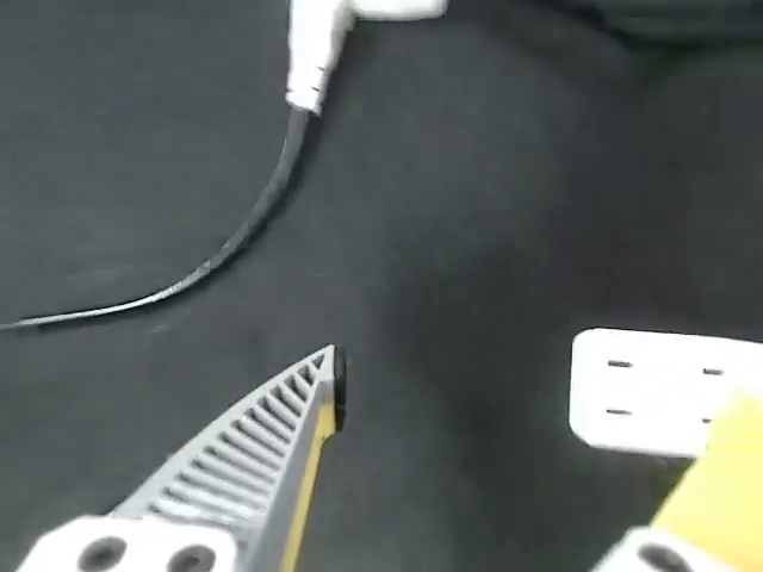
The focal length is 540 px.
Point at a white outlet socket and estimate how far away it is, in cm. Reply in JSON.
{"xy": [647, 390], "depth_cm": 13.2}
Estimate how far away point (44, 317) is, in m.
0.178
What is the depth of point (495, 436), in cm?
15.5
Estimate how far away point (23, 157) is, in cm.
19.0
